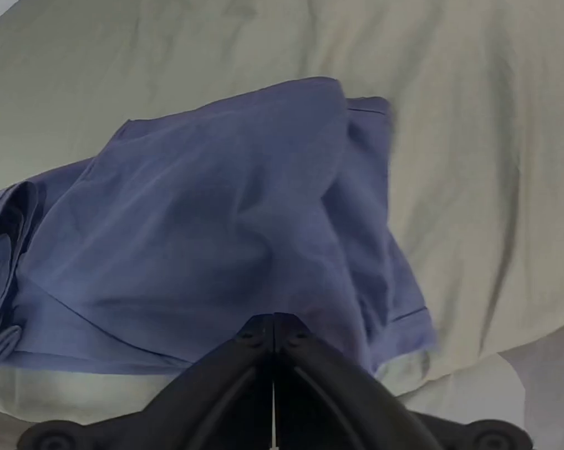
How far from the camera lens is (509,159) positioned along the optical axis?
0.167 m

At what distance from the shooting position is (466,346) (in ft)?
0.459

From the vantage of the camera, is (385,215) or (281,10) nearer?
(385,215)

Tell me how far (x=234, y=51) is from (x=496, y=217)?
240mm

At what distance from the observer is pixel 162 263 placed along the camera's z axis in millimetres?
162

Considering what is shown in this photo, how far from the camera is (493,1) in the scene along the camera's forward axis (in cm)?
22.3

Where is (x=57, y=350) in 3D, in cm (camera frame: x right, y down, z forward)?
(-14.6, 8.8, 16.6)

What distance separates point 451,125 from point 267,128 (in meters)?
0.123

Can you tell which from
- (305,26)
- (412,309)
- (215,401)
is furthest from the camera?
(305,26)

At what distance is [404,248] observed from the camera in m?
0.163

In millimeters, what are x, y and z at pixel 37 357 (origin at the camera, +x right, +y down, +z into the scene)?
(-169, 99, 167)

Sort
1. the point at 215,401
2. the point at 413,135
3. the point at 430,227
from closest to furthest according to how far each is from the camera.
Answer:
1. the point at 215,401
2. the point at 430,227
3. the point at 413,135

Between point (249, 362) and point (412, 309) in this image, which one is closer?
point (249, 362)

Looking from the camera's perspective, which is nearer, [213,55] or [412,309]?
[412,309]

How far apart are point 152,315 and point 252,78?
0.604 ft

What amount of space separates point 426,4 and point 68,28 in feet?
1.682

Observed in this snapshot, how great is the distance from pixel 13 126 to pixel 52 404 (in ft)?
1.077

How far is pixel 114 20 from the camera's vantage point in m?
0.323

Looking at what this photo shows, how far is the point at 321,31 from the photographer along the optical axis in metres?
0.235

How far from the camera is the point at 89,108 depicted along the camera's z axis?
0.256 metres

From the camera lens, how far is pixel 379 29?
8.92 inches

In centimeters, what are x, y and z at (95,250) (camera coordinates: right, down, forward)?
(-11.3, 1.8, 17.0)

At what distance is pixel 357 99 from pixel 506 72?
134mm
